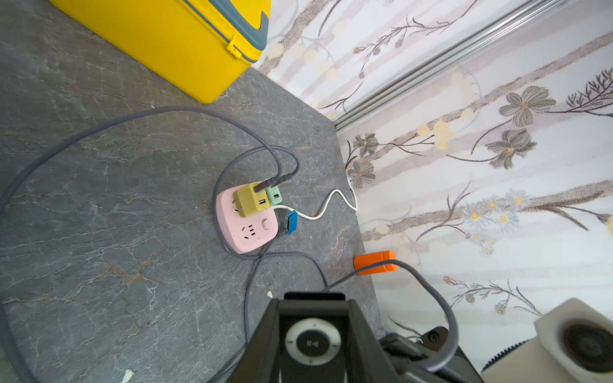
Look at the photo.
The plug @ (252,201) measures 4.9 cm across.
From where the picture was taken, the plug @ (252,201) is about 30.4 cm away.
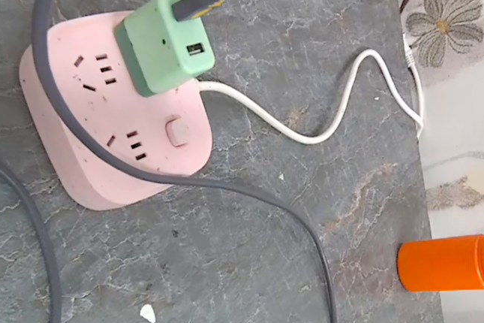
The green adapter measures 4.9 cm across.
From where the picture was taken, the pink power strip is about 29.6 cm away.
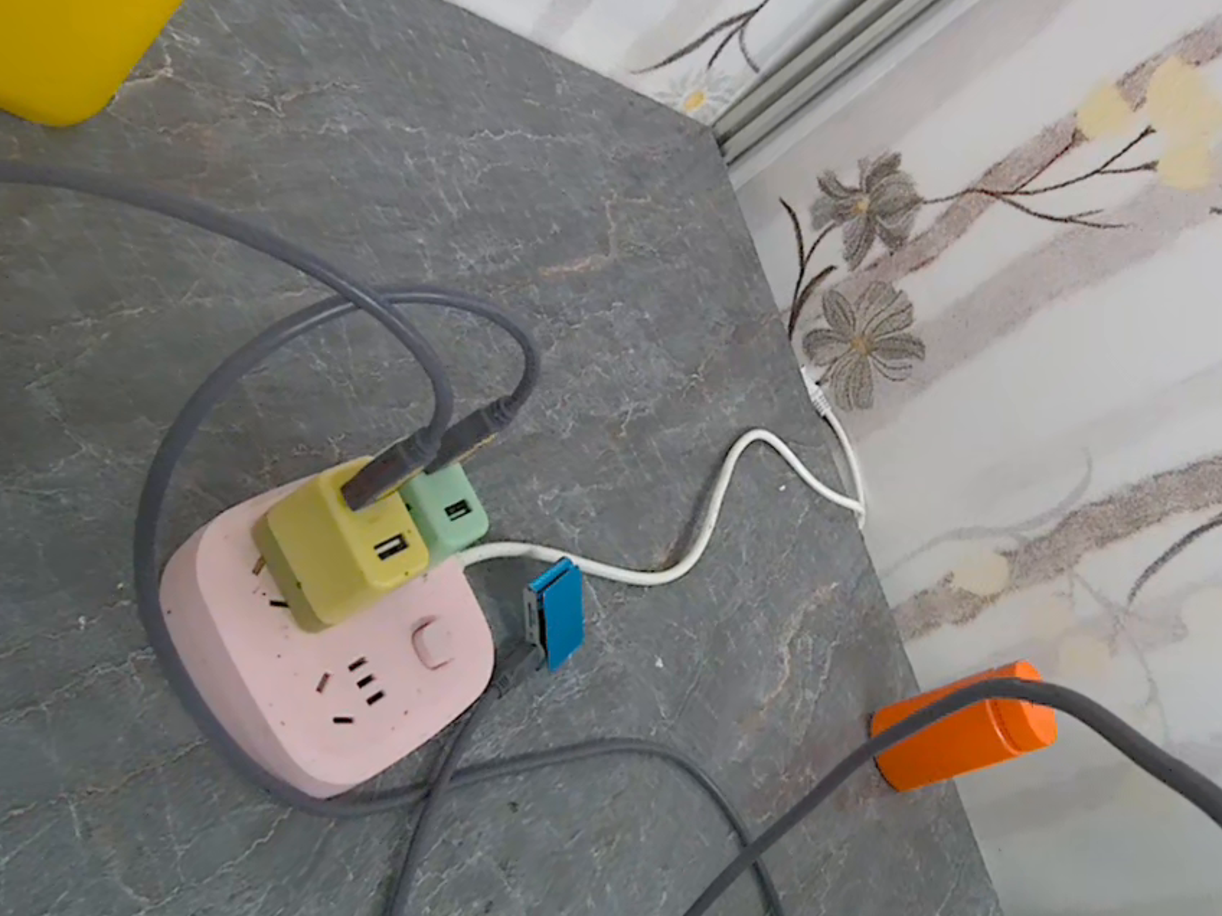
From where the picture was taken, the pink charger adapter is about 31.9 cm away.
